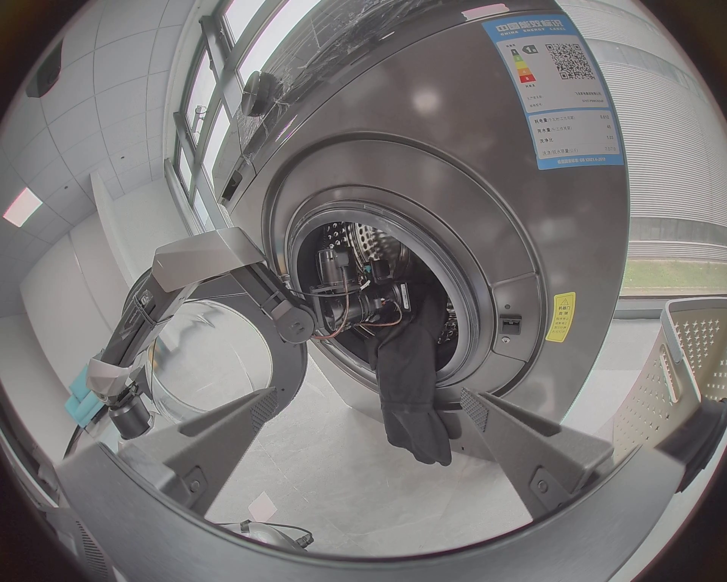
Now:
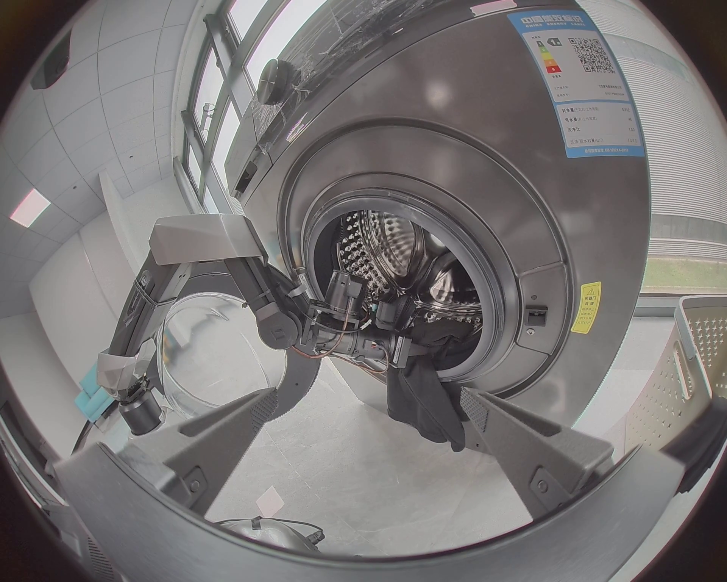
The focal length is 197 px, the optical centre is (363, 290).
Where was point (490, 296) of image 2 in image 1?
[464, 306]
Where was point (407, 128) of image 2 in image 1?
[380, 142]
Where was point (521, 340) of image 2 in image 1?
[497, 347]
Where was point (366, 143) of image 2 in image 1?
[342, 156]
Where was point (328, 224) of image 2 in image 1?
[309, 234]
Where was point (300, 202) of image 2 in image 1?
[283, 212]
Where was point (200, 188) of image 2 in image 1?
[190, 191]
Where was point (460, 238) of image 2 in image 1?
[433, 250]
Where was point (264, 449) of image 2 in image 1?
[254, 454]
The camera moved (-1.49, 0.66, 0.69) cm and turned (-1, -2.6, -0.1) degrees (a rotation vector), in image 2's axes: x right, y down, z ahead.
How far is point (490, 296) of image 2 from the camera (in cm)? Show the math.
Match in image 1: (464, 306)
Lens distortion: too large to triangulate
Estimated depth ≈ 17.4 cm
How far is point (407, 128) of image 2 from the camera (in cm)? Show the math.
Match in image 1: (380, 142)
Lens distortion: too large to triangulate
Estimated depth ≈ 13.0 cm
